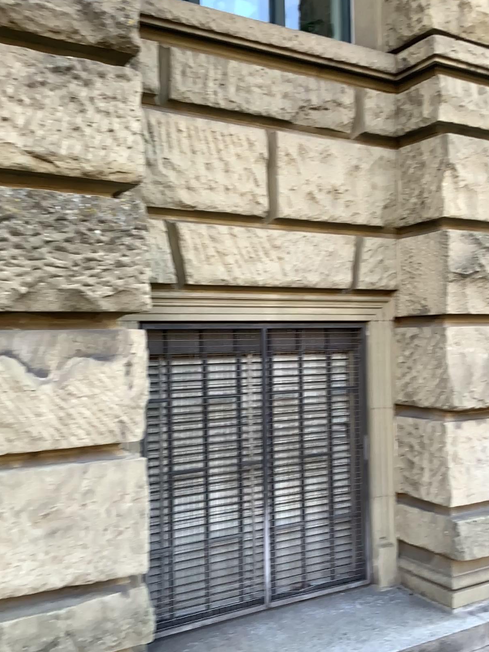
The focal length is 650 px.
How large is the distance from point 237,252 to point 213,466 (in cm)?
114

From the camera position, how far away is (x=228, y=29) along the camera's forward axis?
126 inches

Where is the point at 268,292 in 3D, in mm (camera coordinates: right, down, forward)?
(123, -174, 3349)

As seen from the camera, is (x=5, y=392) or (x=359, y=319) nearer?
(x=5, y=392)

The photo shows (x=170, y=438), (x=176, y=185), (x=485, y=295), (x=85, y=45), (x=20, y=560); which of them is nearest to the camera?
(x=20, y=560)

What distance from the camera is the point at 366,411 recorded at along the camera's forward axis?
149 inches

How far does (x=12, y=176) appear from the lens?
8.06 feet

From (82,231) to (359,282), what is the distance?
1.73m

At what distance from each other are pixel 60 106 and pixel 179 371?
1.43 m

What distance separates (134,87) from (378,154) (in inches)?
62.6

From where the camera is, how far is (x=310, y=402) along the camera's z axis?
374 cm

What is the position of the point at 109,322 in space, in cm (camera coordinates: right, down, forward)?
(-52, -1, 252)

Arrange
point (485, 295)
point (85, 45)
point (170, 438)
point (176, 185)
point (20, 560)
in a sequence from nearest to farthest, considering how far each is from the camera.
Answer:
1. point (20, 560)
2. point (85, 45)
3. point (176, 185)
4. point (170, 438)
5. point (485, 295)

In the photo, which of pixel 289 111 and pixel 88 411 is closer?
pixel 88 411

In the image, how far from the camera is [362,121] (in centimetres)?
363

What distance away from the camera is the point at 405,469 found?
11.5 ft

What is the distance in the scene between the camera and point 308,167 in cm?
348

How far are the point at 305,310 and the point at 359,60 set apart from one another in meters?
1.41

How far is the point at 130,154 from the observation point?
2550 millimetres

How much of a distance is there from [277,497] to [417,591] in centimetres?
92

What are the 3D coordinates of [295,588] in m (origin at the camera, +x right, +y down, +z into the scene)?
(0.29, 1.48, 3.64)

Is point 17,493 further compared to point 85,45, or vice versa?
point 85,45

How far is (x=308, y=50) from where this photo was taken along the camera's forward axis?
345 cm
